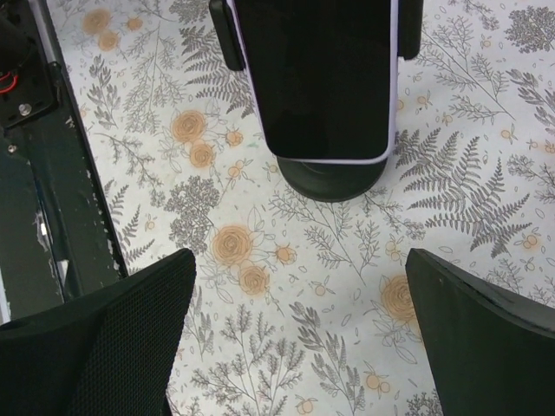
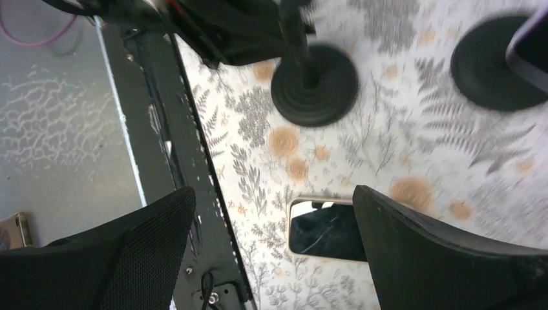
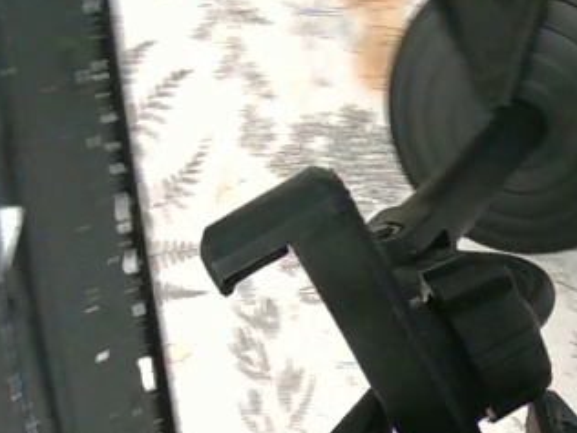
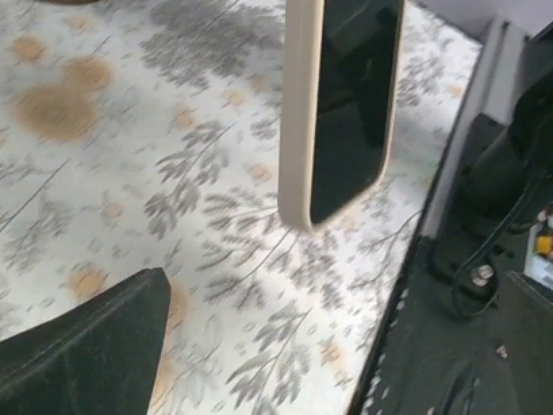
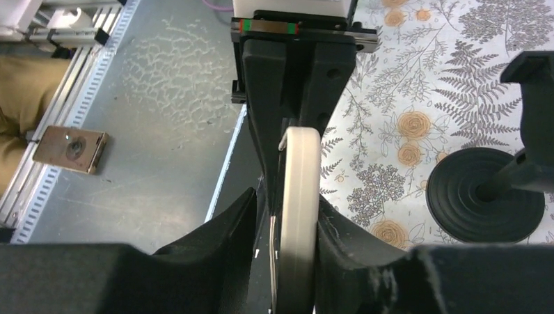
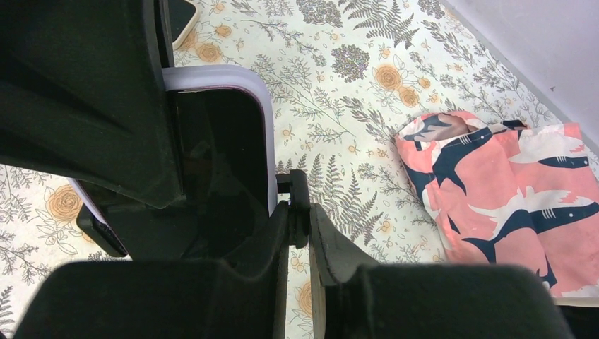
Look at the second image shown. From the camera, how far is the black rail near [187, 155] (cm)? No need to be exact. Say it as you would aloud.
Forty-two centimetres.
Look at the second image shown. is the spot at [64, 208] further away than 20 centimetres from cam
Yes.
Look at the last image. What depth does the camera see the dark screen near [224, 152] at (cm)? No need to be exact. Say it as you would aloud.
Eleven centimetres.
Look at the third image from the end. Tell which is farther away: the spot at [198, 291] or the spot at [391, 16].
The spot at [198, 291].
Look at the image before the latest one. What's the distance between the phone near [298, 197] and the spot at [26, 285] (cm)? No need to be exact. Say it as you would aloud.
Eight centimetres.
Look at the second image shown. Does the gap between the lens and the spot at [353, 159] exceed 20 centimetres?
Yes.
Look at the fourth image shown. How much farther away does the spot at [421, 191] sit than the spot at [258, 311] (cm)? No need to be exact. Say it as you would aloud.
Ten centimetres.
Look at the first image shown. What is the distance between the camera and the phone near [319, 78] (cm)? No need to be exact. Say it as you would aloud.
Nineteen centimetres.
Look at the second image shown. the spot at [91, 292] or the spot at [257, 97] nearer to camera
The spot at [91, 292].
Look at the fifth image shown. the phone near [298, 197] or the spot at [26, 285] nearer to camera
The spot at [26, 285].
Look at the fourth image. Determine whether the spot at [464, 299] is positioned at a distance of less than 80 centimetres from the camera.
Yes.
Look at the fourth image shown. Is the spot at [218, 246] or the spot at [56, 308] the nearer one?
The spot at [56, 308].
